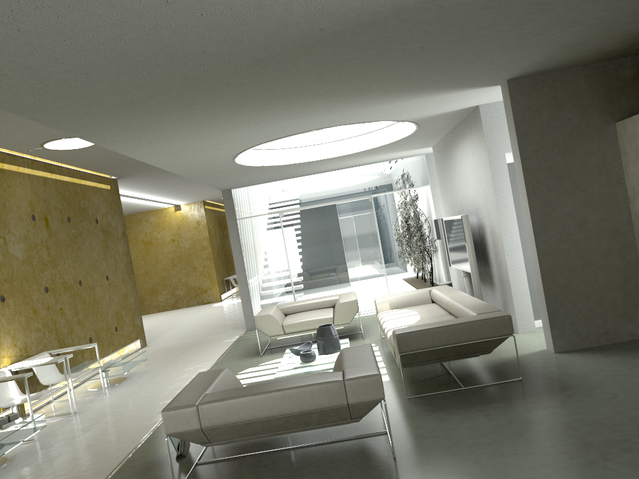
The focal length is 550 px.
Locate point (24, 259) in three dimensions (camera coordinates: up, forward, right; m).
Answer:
(-0.26, 7.18, -3.83)

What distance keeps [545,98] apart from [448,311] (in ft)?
8.19

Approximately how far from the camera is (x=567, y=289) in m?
5.38

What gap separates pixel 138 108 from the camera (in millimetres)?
4153

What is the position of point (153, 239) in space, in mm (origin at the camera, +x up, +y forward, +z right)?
(10, 17792, -5347)

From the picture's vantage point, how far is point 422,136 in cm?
815

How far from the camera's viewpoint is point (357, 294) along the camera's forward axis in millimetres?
10424

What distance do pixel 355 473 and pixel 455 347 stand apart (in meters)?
1.71

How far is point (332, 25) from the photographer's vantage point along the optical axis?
125 inches

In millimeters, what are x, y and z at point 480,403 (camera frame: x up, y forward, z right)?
(-1294, 4372, 1274)

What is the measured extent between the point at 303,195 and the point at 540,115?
5.67 metres

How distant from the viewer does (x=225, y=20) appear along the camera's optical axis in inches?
112

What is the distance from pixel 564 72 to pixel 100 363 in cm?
684

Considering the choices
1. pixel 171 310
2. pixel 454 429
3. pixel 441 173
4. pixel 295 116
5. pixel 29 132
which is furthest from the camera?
pixel 171 310

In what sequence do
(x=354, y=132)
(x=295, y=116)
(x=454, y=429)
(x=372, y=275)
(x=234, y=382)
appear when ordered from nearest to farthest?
(x=454, y=429)
(x=234, y=382)
(x=295, y=116)
(x=354, y=132)
(x=372, y=275)

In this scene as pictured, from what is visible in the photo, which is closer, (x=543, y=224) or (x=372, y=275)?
(x=543, y=224)

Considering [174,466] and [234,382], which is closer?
[174,466]

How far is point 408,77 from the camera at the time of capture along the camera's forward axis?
15.1 ft

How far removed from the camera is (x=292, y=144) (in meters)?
8.43

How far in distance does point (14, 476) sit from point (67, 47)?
3657 mm

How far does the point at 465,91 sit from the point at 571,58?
101cm

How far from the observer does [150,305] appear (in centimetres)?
1781

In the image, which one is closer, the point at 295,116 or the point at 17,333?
the point at 295,116
